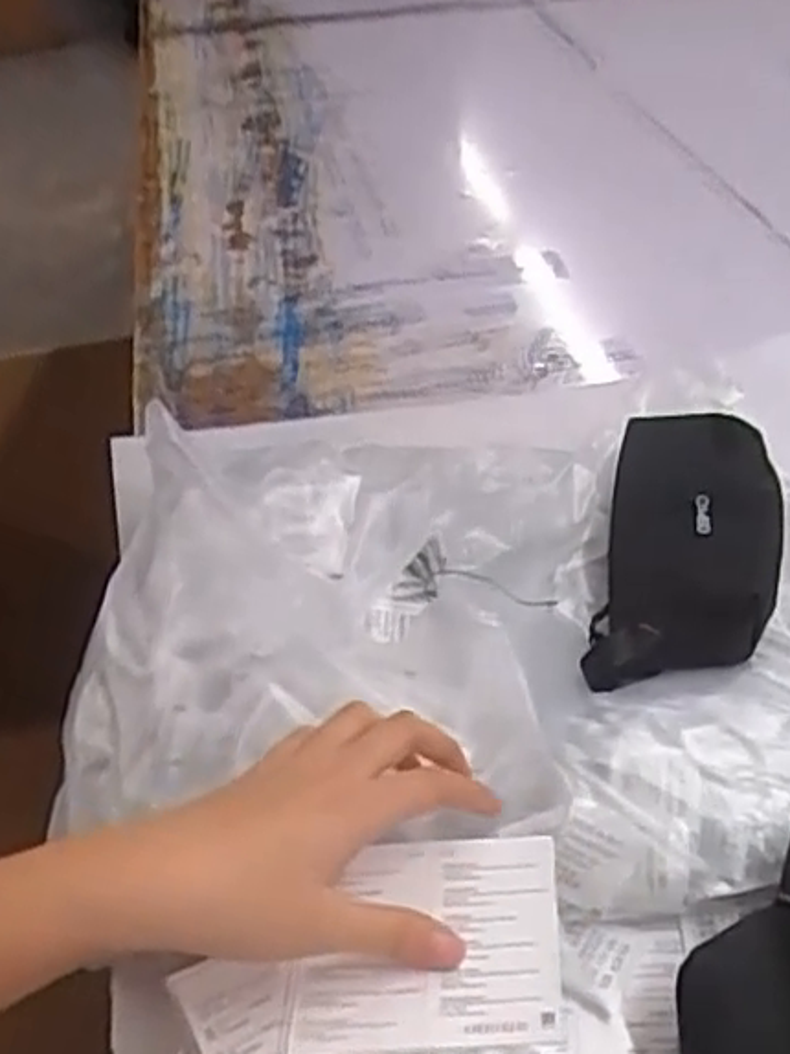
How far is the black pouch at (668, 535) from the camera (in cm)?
63.4
